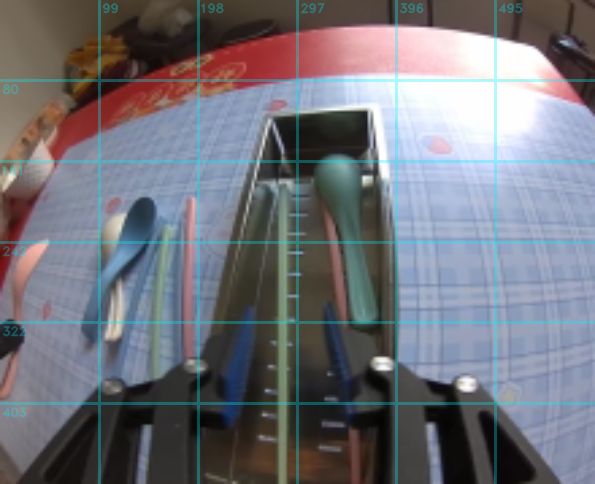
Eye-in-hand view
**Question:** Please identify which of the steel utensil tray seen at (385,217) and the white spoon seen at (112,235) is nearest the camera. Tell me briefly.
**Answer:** Should be the steel utensil tray.

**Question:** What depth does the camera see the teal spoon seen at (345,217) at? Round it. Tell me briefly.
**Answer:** Maybe 0.19 m.

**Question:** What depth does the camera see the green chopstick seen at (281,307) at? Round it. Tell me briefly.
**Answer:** Depth: 0.17 m.

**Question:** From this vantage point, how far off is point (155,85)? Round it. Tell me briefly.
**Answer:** 0.44 m, roughly.

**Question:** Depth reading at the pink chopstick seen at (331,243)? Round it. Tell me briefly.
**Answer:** Looks like 0.19 m.

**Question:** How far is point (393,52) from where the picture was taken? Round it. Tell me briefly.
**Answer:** Estimated at 0.31 m.

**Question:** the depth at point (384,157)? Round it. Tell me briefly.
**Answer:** Somewhere near 0.17 m.

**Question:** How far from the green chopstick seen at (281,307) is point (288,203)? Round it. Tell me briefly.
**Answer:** approx 0.08 m

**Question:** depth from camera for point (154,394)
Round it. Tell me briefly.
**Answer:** About 0.07 m from the camera.

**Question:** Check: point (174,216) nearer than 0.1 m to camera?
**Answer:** no

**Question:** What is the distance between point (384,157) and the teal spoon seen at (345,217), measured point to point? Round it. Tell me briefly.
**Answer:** roughly 0.05 m

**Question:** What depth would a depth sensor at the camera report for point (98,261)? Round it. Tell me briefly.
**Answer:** Maybe 0.24 m.

